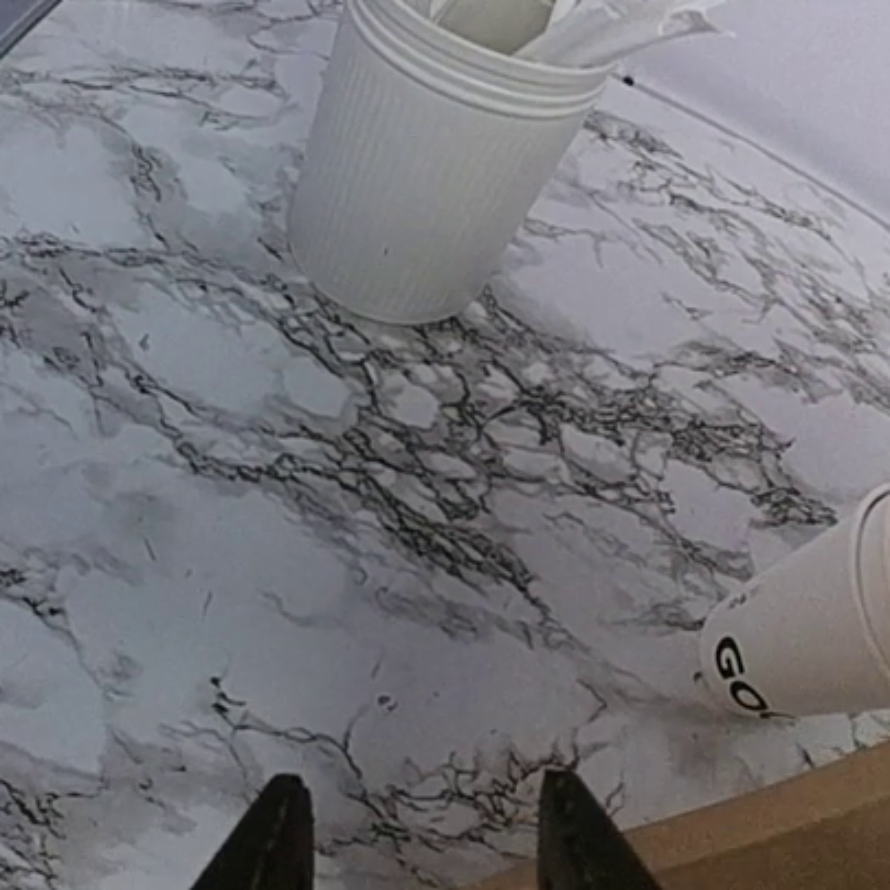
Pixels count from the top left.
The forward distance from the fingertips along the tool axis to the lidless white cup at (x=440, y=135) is 0.205 meters.
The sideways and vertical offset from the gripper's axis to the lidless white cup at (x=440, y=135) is 0.006 meters right and 0.074 meters up.
